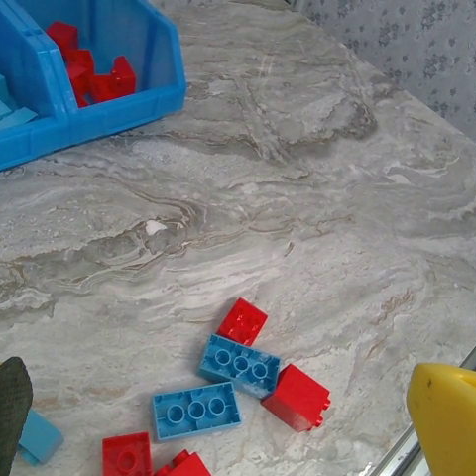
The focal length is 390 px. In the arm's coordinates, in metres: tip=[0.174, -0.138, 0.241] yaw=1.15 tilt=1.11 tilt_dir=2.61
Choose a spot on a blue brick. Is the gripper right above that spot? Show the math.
Blue brick: at (200, 411)
Spot straight below the gripper: below the picture
Offset right in the picture ≈ 0.035 m
Offset up in the picture ≈ 0.045 m
Picture right, in the arm's axes = (cos(yaw), sin(yaw)) = (cos(1.15), sin(1.15)) = (0.408, 0.913)
Picture up, in the arm's axes = (-sin(yaw), cos(yaw)) = (-0.913, 0.408)
Move = offset right × picture right + offset up × picture up = 0.035 × (0.408, 0.913) + 0.045 × (-0.913, 0.408) = (-0.027, 0.050) m
Target = tip + move = (0.174, -0.138) + (-0.027, 0.050) = (0.147, -0.088) m
Length of the move = √((-0.027)² + 0.050²) = 0.057 m
Lined up (within 0.02 m)? 0.057 ≥ 0.02, so no
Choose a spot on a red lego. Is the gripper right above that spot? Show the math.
Red lego: at (297, 402)
Spot straight below the gripper: below the picture
Offset right in the picture ≈ 0.109 m
Offset up in the picture ≈ 0.053 m
Picture right, in the arm's axes = (cos(yaw), sin(yaw)) = (cos(1.15), sin(1.15)) = (0.408, 0.913)
Picture up, in the arm's axes = (-sin(yaw), cos(yaw)) = (-0.913, 0.408)
Move = offset right × picture right + offset up × picture up = 0.109 × (0.408, 0.913) + 0.053 × (-0.913, 0.408) = (-0.004, 0.121) m
Target = tip + move = (0.174, -0.138) + (-0.004, 0.121) = (0.170, -0.017) m
Length of the move = √((-0.004)² + 0.121²) = 0.121 m
Lined up (within 0.02 m)? 0.121 ≥ 0.02, so no
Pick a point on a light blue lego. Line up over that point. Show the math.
Light blue lego: at (40, 440)
Spot straight below the gripper: below the picture
Offset right in the picture ≈ -0.073 m
Offset up in the picture ≈ 0.018 m
Picture right, in the arm's axes = (cos(yaw), sin(yaw)) = (cos(1.15), sin(1.15)) = (0.408, 0.913)
Picture up, in the arm's axes = (-sin(yaw), cos(yaw)) = (-0.913, 0.408)
Move = offset right × picture right + offset up × picture up = -0.073 × (0.408, 0.913) + 0.018 × (-0.913, 0.408) = (-0.046, -0.059) m
Target = tip + move = (0.174, -0.138) + (-0.046, -0.059) = (0.128, -0.197) m
Length of the move = √((-0.046)² + (-0.059)²) = 0.075 m
Lined up already (within 0.02 m)? 0.075 ≥ 0.02, so no
